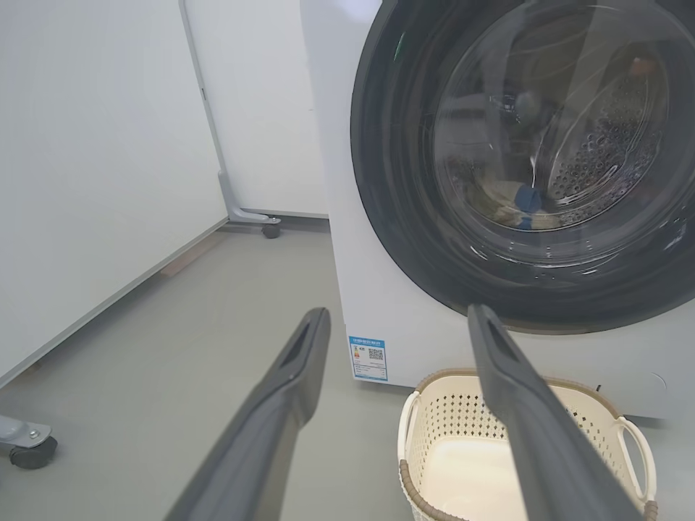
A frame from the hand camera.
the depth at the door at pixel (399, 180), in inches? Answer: Around 17.5 in.
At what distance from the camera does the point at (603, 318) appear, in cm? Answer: Around 41.3 cm.
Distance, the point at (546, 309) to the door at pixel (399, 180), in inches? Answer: Around 10.0 in.
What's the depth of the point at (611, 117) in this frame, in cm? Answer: Around 37.1 cm.
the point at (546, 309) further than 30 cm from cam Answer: Yes.
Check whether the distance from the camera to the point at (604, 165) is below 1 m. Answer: Yes.
